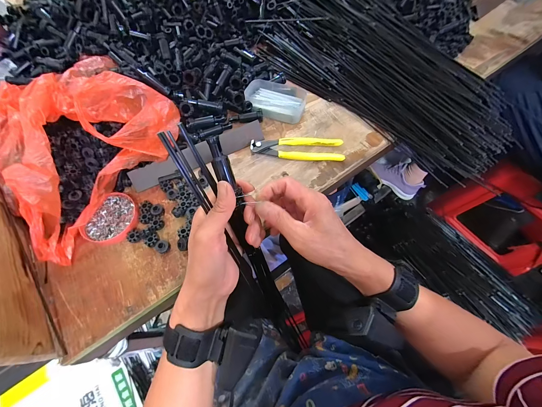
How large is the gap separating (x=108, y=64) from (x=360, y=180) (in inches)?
35.10

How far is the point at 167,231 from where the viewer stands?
0.361m

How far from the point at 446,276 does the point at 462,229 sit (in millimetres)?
254

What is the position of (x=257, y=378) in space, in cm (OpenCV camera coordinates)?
(-2.1, 27.2, 36.2)

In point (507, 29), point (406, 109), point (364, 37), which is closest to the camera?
point (406, 109)

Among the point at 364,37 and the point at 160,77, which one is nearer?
the point at 160,77

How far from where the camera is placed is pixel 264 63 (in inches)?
20.94

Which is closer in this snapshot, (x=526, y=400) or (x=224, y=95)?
(x=526, y=400)

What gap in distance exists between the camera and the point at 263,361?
37.3 centimetres

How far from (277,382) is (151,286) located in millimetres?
238

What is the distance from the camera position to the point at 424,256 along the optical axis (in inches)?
34.97

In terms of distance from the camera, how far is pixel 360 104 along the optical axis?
0.474 m

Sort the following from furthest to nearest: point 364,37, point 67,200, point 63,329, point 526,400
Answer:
point 364,37, point 67,200, point 63,329, point 526,400

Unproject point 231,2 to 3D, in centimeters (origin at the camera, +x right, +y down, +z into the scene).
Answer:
(-9.9, -50.8, 58.7)

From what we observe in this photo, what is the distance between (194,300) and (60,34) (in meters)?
0.562

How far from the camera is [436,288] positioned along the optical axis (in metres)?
0.836

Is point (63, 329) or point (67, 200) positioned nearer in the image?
point (63, 329)

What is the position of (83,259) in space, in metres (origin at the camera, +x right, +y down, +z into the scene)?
(-0.275, 0.083, 0.341)

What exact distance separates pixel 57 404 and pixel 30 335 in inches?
40.02

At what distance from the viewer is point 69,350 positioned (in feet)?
0.942

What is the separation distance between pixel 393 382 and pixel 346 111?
47.2cm

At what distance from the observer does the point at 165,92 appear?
42.6 centimetres

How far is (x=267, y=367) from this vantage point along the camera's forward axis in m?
0.372
